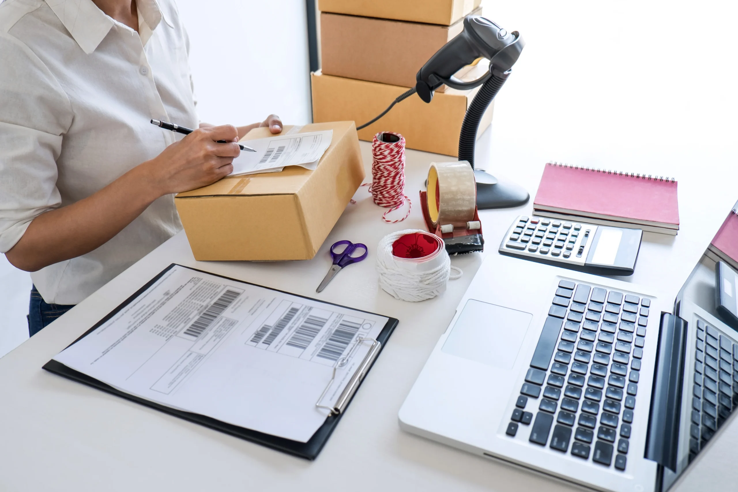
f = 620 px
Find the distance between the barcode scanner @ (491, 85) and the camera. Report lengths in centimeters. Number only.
86.4
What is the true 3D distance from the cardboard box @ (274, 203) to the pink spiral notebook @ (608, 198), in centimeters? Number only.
48.3
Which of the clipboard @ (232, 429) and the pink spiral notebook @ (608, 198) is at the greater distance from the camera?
pink spiral notebook
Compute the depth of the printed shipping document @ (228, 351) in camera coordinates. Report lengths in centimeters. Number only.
64.6
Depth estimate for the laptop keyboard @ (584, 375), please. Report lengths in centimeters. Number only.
59.0
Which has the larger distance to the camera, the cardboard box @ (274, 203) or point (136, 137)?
point (136, 137)
